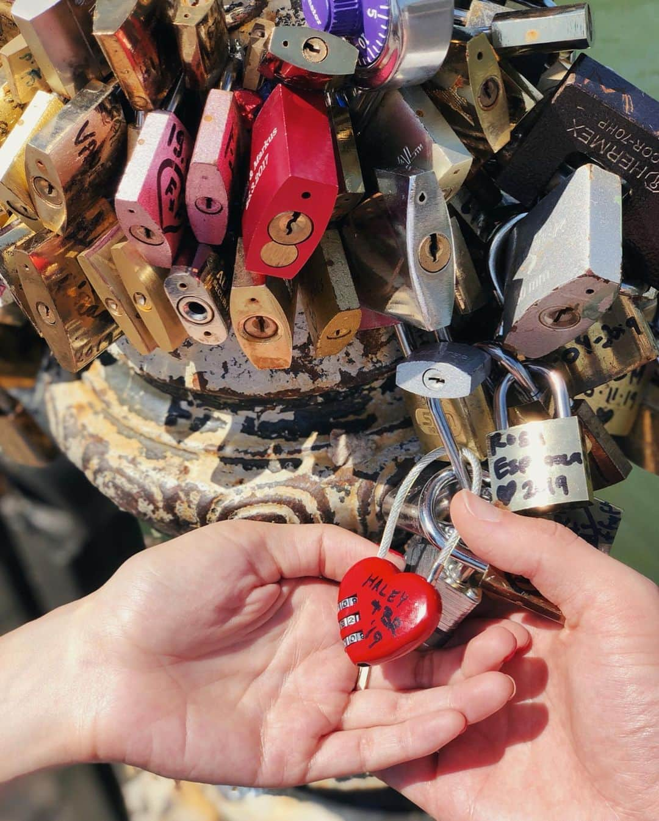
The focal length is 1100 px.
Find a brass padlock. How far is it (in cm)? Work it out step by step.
Location: (66, 291)
Edges: (60, 237), (76, 370)
Size in the image = sqrt((76 - 60)^2 + (370 - 237)^2) = 134 px
Physical size: about 4.8 cm
Distance = focal length * physical size / size in the image = 1100 * 4.8 / 134 = 39.4 cm
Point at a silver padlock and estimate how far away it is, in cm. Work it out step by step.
Location: (564, 262)
Edges: (526, 355), (601, 168)
Size in the image = sqrt((601 - 526)^2 + (355 - 168)^2) = 201 px
Physical size: about 6.7 cm
Distance = focal length * physical size / size in the image = 1100 * 6.7 / 201 = 36.7 cm
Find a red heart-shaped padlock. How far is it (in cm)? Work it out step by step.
Location: (384, 612)
Edges: (346, 649), (421, 576)
Size in the image = sqrt((421 - 346)^2 + (649 - 576)^2) = 105 px
Physical size: about 3.7 cm
Distance = focal length * physical size / size in the image = 1100 * 3.7 / 105 = 38.8 cm
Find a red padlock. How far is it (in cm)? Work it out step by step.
Location: (288, 184)
Edges: (277, 276), (300, 94)
Size in the image = sqrt((300 - 277)^2 + (276 - 94)^2) = 183 px
Physical size: about 5.7 cm
Distance = focal length * physical size / size in the image = 1100 * 5.7 / 183 = 34.3 cm
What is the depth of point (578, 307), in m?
0.364
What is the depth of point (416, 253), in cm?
35.5
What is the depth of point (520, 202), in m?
0.416
